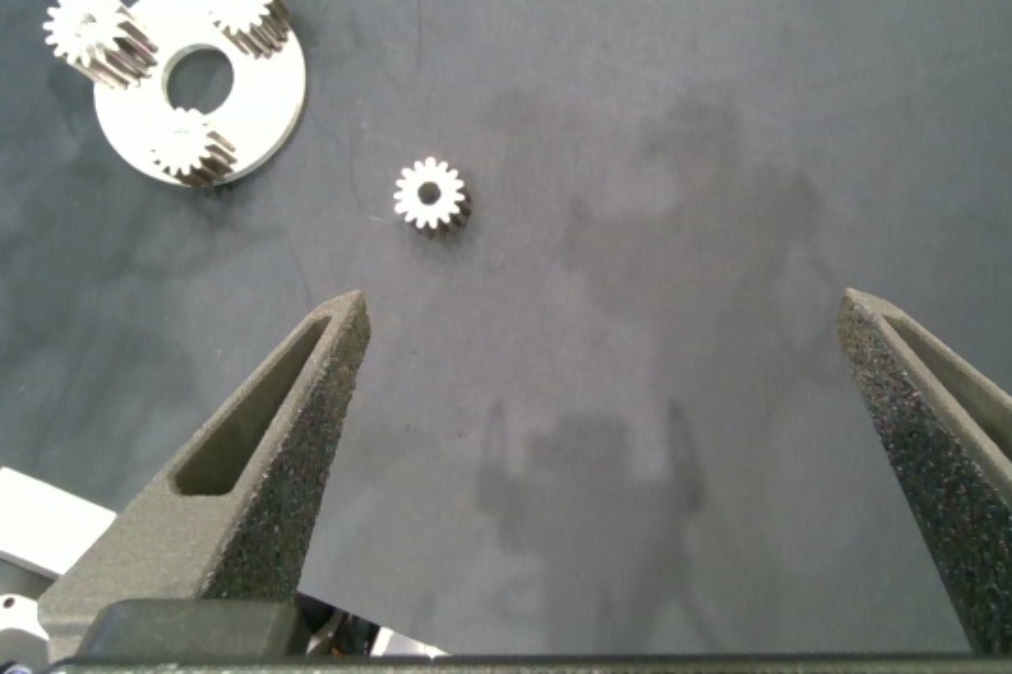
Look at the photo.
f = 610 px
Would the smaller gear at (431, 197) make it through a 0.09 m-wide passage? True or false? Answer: true
